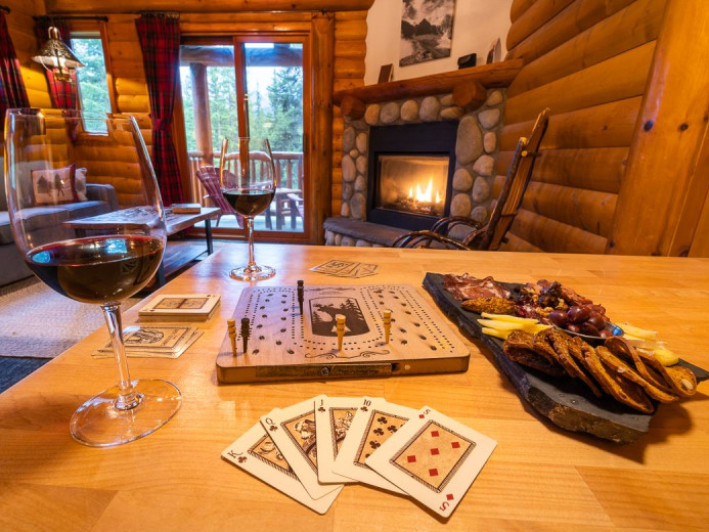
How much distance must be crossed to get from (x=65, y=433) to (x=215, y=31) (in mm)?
4863

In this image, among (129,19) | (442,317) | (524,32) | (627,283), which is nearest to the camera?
(442,317)

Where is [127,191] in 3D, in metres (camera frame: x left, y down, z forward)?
(0.28, -0.09, 0.45)

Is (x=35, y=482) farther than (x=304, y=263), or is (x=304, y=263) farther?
(x=304, y=263)

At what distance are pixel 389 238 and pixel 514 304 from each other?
111 inches

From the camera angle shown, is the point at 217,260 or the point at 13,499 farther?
the point at 217,260

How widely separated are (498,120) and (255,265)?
269cm

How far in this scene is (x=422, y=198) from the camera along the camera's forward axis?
372 centimetres

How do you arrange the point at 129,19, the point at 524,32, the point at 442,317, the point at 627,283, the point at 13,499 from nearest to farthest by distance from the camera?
1. the point at 13,499
2. the point at 442,317
3. the point at 627,283
4. the point at 524,32
5. the point at 129,19

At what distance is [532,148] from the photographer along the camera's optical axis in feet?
6.23

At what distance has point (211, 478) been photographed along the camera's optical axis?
0.32 metres

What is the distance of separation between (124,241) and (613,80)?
84.2 inches

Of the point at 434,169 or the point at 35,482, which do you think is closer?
the point at 35,482

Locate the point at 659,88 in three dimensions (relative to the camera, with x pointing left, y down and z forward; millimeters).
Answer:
(-1188, -693, 1495)

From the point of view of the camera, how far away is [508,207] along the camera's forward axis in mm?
1962

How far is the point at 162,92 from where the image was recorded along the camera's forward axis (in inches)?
169

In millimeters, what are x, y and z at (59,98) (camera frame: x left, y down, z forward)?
(3591, -2036, 4445)

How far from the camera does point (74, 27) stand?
169 inches

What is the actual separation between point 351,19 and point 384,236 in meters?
2.45

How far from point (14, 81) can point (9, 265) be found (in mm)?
2599

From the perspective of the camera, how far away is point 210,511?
289 mm

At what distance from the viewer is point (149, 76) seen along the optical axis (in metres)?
4.26

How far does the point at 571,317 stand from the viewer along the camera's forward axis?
0.52 meters
